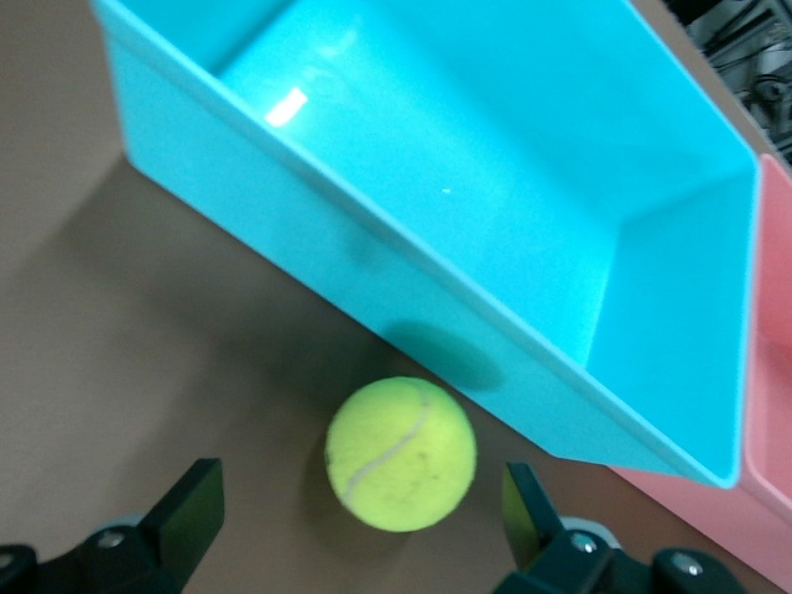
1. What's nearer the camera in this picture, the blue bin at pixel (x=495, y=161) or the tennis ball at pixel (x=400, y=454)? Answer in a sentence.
Between the blue bin at pixel (x=495, y=161) and the tennis ball at pixel (x=400, y=454), the one that comes first in depth is the tennis ball.
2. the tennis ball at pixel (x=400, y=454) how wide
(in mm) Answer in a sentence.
The width of the tennis ball at pixel (x=400, y=454) is 67 millimetres.
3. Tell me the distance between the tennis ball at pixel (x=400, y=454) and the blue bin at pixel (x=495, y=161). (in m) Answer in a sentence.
Between the tennis ball at pixel (x=400, y=454) and the blue bin at pixel (x=495, y=161), the distance is 0.233 metres.
